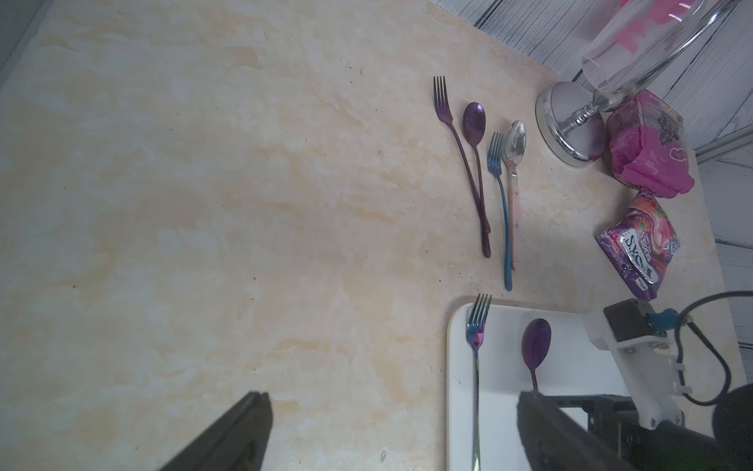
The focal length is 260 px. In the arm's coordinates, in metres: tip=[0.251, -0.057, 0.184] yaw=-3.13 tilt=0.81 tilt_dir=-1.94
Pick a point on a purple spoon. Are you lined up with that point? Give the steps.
Purple spoon: pixel (535, 340)
Spot straight below the gripper: (317, 350)
Error right in the picture ~ 0.250 m
Error up in the picture ~ 0.002 m
Picture right, in the arm's axes = (cos(yaw), sin(yaw)) = (cos(-3.13), sin(-3.13)) = (-1.000, -0.012)
Picture up, in the arm's axes = (-sin(yaw), cos(yaw)) = (0.012, -1.000)
Move = error right * picture right + error up * picture up = 0.250 * (-1.000, -0.012) + 0.002 * (0.012, -1.000) = (-0.250, -0.005) m
Goal = tip + move = (0.251, -0.057) + (-0.250, -0.005) = (0.001, -0.062) m
Length of the move = sqrt((-0.250)**2 + (-0.005)**2) = 0.250 m
Lined up (within 0.02 m)? 0.250 >= 0.02, so no
